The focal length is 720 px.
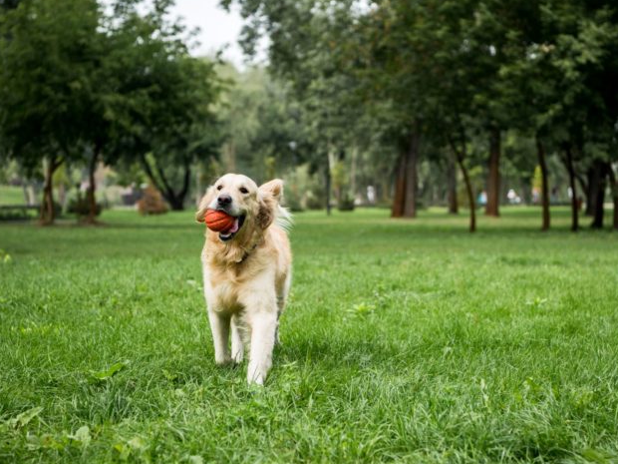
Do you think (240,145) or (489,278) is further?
(240,145)

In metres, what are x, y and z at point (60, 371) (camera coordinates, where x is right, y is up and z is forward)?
(-1.70, -0.96, 5.04)

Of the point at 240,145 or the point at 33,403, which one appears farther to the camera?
the point at 240,145

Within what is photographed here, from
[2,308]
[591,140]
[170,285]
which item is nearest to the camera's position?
[2,308]

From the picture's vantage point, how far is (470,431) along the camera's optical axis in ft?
11.8

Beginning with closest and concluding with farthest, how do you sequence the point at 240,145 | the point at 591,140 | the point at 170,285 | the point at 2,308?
the point at 2,308, the point at 170,285, the point at 591,140, the point at 240,145

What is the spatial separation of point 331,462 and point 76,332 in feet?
12.7

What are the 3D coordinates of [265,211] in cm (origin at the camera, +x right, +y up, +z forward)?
(-32, 16, 544)

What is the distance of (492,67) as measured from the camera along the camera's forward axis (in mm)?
24835

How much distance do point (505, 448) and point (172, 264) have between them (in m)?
10.9

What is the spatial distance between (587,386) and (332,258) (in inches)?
426

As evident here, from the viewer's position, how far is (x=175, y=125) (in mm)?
33078

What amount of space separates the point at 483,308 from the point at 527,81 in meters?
16.7

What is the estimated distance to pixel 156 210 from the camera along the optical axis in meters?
56.5

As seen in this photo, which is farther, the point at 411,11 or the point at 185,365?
the point at 411,11

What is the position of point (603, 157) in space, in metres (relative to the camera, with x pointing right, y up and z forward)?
(8.98, 2.28, 21.74)

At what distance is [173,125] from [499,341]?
28.6 metres

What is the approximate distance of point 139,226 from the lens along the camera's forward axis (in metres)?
35.0

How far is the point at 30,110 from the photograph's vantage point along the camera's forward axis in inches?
1114

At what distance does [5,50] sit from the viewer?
27662 mm

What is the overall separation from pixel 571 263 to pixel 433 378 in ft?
30.8

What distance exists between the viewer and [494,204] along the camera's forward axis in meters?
45.1

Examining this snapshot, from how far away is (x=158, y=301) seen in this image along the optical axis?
8859mm
